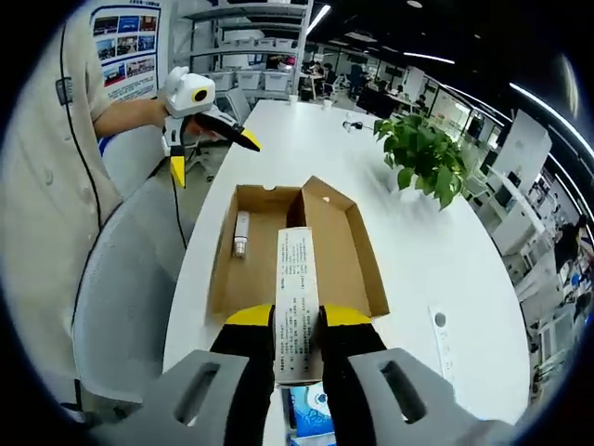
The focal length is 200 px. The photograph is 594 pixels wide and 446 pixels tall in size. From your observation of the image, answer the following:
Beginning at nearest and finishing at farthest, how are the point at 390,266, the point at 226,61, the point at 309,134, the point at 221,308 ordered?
the point at 221,308, the point at 390,266, the point at 309,134, the point at 226,61

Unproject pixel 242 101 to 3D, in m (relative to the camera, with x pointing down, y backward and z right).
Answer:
(-0.773, -1.084, -0.364)

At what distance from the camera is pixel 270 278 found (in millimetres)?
377

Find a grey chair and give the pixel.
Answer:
(121, 297)

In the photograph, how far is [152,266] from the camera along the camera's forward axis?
12.47 inches

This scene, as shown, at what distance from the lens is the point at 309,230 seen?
156mm

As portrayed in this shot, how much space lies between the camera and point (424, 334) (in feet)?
1.023

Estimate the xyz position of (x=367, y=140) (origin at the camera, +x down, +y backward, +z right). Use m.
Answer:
(-0.440, -0.986, 0.386)

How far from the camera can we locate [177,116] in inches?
9.37

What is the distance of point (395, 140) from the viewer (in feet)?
1.679

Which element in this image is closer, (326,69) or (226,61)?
(226,61)

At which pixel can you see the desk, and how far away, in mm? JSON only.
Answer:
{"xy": [436, 242], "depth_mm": 515}

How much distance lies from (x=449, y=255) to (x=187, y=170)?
2.097 meters

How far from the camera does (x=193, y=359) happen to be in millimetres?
50

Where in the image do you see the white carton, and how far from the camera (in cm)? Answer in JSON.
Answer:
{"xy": [297, 297], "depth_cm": 11.5}

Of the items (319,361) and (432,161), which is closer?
(319,361)

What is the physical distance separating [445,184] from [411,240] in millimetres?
197

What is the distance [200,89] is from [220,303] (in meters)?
0.347

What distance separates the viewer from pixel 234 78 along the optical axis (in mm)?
1761

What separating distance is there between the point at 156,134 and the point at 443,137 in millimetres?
2425
